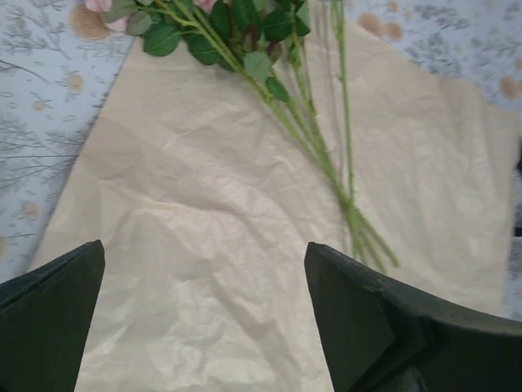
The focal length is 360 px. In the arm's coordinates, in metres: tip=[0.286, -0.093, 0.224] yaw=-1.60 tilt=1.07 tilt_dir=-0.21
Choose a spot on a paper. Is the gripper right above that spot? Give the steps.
Paper: pixel (199, 194)
Going straight down, the gripper lands at: (140, 259)
Error right in the picture ≈ 0.056 m
Error up in the picture ≈ 0.066 m
Picture right, in the arm's axes = (cos(yaw), sin(yaw)) = (cos(-1.60), sin(-1.60)) = (-0.029, -1.000)
Picture up, in the arm's axes = (-sin(yaw), cos(yaw)) = (1.000, -0.029)
Move = error right * picture right + error up * picture up = 0.056 * (-0.029, -1.000) + 0.066 * (1.000, -0.029) = (0.064, -0.058) m
Target = tip + move = (0.286, -0.093) + (0.064, -0.058) = (0.350, -0.151) m
Distance to move = sqrt(0.064^2 + (-0.058)^2) = 0.086 m
Lined up (within 0.02 m)? 0.086 >= 0.02, so no
